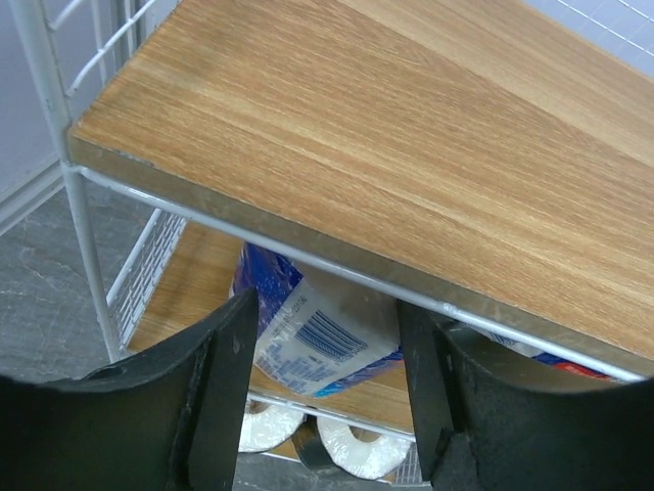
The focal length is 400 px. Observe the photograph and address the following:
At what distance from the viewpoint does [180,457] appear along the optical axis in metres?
0.07

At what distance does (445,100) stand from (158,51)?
8.6 cm

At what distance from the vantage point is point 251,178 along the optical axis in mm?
85

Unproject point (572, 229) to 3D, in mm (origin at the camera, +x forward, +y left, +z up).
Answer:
(121, -73, 5)

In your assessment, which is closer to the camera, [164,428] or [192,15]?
[164,428]

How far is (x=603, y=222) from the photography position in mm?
130

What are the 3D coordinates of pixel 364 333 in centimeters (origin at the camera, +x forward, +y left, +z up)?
(14.4, -1.1, -3.1)

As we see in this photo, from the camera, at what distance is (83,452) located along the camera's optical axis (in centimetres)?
4.9

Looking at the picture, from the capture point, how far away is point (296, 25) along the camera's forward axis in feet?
0.39

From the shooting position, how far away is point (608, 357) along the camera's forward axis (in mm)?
108

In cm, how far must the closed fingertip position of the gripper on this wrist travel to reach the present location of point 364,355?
2.9

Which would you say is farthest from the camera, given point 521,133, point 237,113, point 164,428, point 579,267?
point 521,133

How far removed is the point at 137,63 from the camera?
8.8 centimetres

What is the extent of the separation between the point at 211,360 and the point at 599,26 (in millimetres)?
429

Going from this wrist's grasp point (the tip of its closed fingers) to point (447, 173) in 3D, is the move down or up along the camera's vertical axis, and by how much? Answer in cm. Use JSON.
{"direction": "up", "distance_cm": 3.9}

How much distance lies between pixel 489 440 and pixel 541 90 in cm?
14.8

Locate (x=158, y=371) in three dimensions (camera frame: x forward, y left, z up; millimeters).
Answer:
(74, 32, -23)

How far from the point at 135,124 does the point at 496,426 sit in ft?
0.28

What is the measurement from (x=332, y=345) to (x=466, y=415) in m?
0.08

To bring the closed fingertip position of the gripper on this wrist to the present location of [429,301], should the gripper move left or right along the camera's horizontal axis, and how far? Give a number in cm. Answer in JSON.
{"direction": "right", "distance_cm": 2.6}

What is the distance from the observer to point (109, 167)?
8.0cm

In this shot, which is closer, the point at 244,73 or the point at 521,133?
the point at 244,73

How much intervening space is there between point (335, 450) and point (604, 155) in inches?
12.15

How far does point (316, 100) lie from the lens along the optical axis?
0.10 metres

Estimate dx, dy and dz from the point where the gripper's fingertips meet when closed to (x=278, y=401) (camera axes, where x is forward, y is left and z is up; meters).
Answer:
(0.086, 0.030, -0.073)

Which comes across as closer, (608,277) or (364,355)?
(608,277)

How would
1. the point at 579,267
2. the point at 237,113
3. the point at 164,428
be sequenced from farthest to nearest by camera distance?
1. the point at 579,267
2. the point at 237,113
3. the point at 164,428
